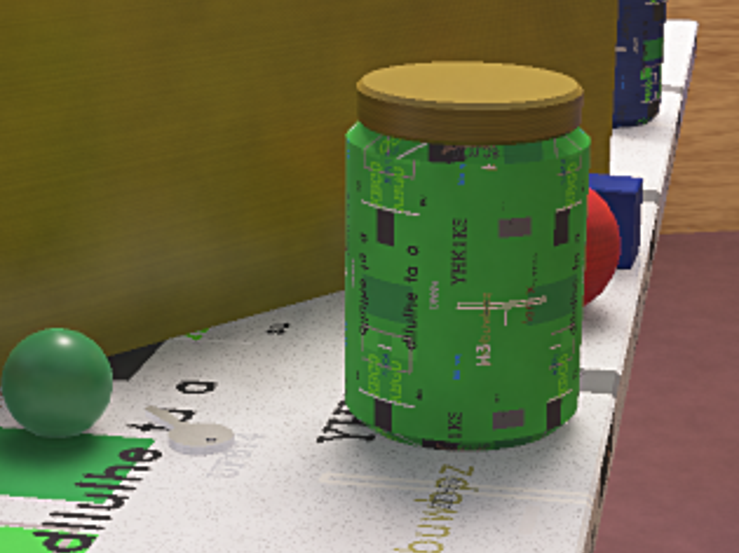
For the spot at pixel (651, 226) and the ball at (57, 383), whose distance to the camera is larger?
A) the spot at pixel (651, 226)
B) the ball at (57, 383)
A
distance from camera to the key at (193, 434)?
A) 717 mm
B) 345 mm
A
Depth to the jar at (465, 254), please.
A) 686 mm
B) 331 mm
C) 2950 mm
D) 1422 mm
A
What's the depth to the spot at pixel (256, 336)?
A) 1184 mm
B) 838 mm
B
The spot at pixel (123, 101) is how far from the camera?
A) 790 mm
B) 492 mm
A
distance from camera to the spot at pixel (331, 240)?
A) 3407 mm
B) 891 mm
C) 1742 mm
B
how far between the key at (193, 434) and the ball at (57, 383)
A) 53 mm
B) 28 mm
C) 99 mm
A
